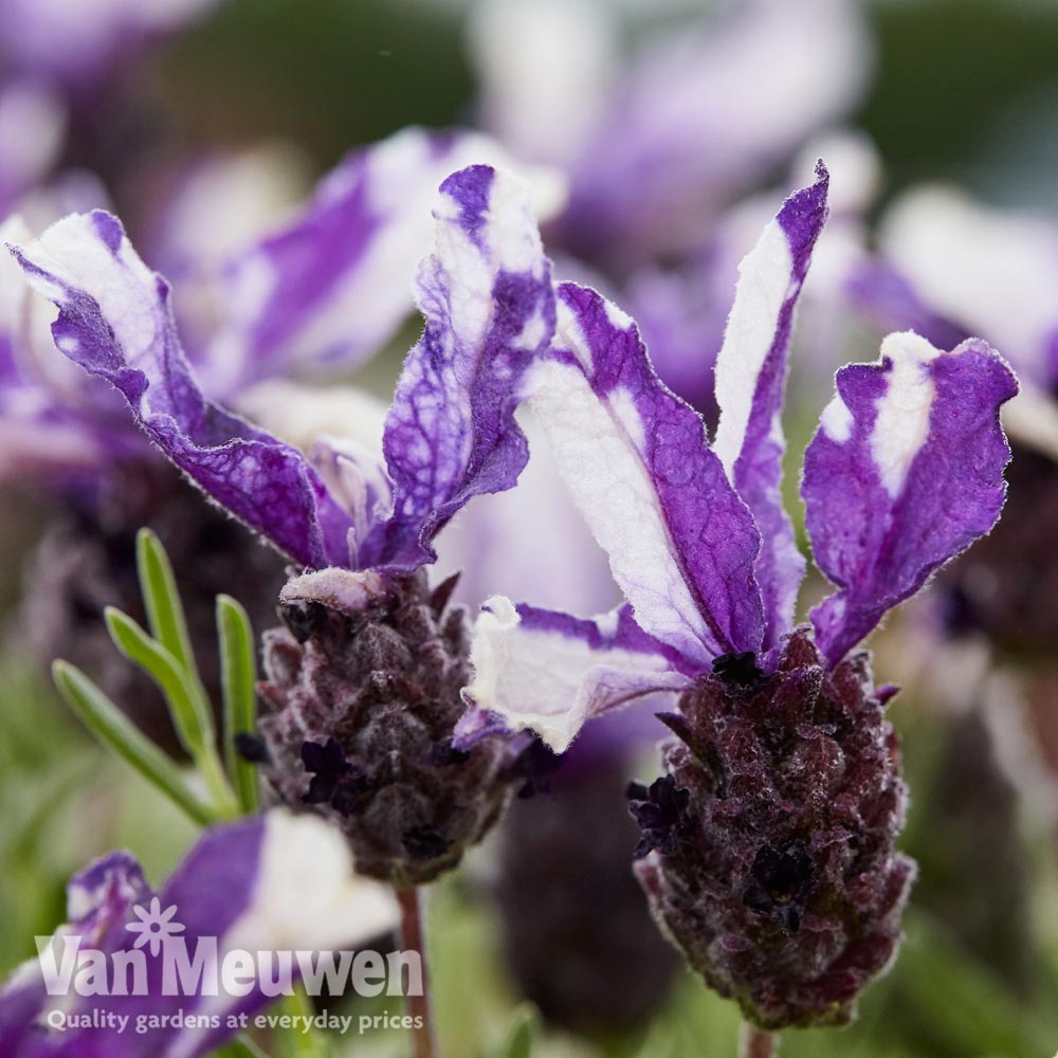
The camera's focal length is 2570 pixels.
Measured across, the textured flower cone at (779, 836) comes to 0.014 m.
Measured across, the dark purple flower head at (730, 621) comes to 0.028 m.
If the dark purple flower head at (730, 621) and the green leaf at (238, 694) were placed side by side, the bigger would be the dark purple flower head.
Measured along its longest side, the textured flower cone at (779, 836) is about 0.021 m.
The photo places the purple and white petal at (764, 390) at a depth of 0.147 m.
